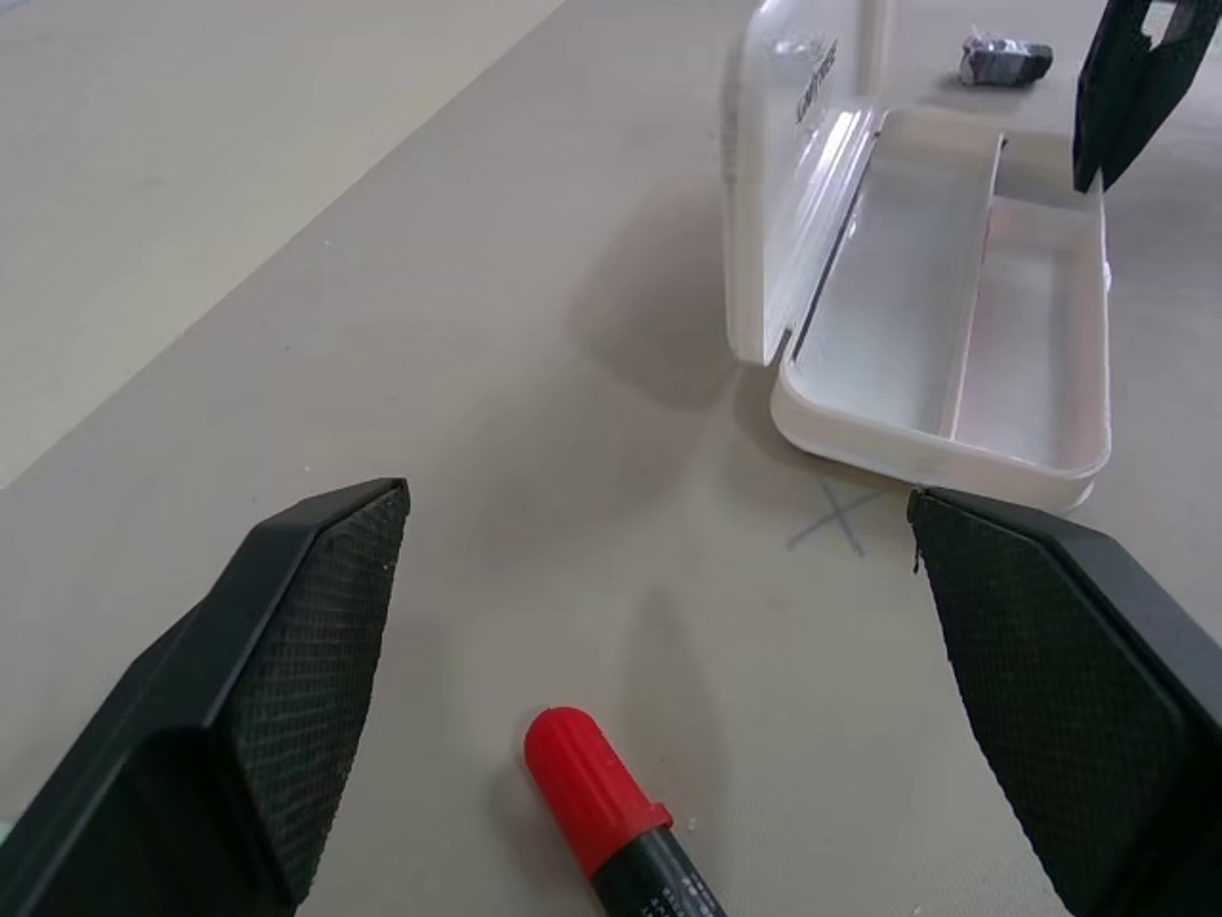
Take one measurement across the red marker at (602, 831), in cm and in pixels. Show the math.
Real size: about 1.8 cm
Edges: (570, 850), (656, 802)
Size in the image = sqrt((656 - 570)^2 + (850 - 802)^2) = 98 px
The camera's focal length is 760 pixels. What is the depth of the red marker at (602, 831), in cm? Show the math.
Depth = focal length * real size / size in the image = 760 * 1.8 / 98 = 14.0 cm
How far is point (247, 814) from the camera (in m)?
0.059
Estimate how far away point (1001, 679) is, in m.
0.078
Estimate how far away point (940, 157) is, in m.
0.297
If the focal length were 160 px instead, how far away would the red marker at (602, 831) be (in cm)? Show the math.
Depth = focal length * real size / size in the image = 160 * 1.8 / 98 = 2.9 cm
